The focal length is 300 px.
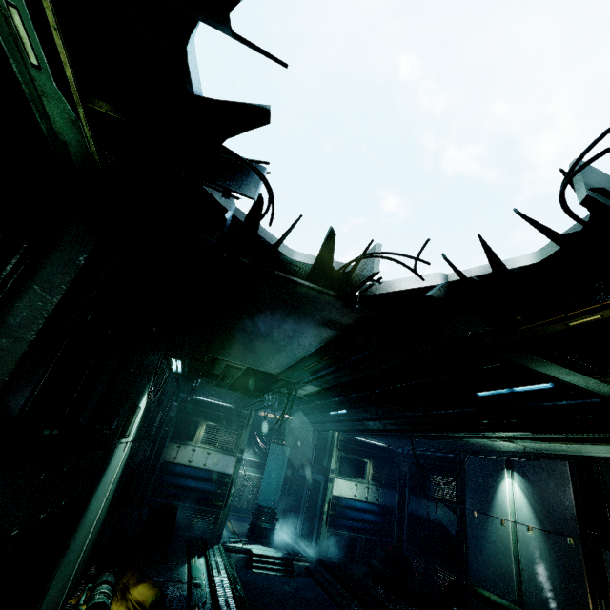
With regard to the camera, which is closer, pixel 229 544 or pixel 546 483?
pixel 546 483

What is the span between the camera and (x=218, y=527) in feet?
34.3

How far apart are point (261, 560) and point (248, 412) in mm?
4726

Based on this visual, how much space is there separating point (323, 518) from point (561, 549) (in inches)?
288

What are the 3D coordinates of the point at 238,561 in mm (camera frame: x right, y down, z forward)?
(-2228, 8639, 10258)

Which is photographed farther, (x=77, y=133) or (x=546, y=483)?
(x=546, y=483)

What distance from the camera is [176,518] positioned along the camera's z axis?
10.2m

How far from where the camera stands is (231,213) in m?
2.37

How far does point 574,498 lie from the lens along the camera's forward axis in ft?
24.8

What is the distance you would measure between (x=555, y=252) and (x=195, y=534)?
12.6m

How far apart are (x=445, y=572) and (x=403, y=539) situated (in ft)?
6.73

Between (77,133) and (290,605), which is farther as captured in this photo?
(290,605)

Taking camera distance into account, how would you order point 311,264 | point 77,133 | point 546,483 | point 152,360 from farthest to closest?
point 546,483 > point 152,360 > point 311,264 > point 77,133

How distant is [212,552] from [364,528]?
606cm

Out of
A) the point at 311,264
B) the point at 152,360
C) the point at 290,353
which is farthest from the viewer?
the point at 152,360

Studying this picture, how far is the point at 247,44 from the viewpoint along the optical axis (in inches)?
48.8

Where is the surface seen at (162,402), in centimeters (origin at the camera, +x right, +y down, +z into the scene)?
(-477, 327, 1022)

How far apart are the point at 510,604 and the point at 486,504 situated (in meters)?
2.31

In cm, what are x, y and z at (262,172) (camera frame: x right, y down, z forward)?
(-25, -78, 179)

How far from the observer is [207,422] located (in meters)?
11.5

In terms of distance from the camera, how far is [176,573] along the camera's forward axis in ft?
24.5

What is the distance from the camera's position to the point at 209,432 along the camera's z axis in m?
11.4

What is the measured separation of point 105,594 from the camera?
5199 mm
